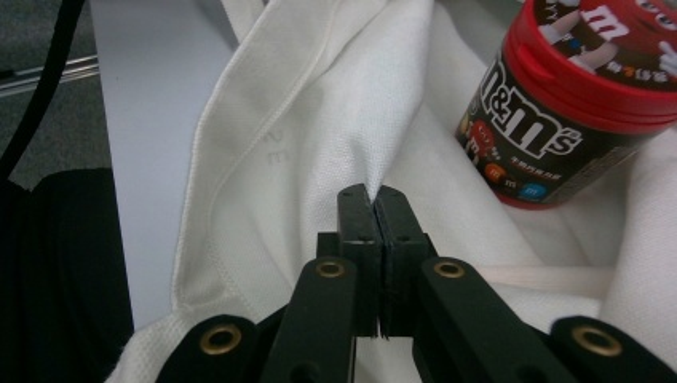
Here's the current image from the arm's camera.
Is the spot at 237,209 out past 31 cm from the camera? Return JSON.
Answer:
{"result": false}
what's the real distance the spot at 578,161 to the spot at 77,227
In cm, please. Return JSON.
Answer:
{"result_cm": 32.4}
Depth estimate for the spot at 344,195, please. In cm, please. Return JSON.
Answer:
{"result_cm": 10.1}
